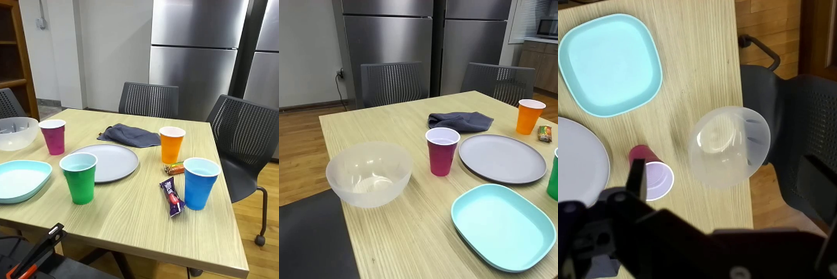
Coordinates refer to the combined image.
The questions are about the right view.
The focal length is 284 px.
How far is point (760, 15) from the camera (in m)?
1.50
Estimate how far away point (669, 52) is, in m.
0.60
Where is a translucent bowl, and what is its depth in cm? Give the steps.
Position in the image: (729, 150)
Opposite edges: (687, 147), (769, 147)
Apparent size = 769 − 687 = 82 px
Real size ≈ 20.9 cm
Distance from the camera = focal length × real size ÷ apparent size = 284 × 20.9 ÷ 82 = 72.4 cm
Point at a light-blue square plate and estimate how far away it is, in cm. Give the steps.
Position in the image: (610, 66)
Opposite edges: (593, 19), (628, 111)
Apparent size = √((628 − 593)² + (111 − 19)²) = 98 px
Real size ≈ 19.2 cm
Distance from the camera = focal length × real size ÷ apparent size = 284 × 19.2 ÷ 98 = 55.6 cm
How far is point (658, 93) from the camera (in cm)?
62.8
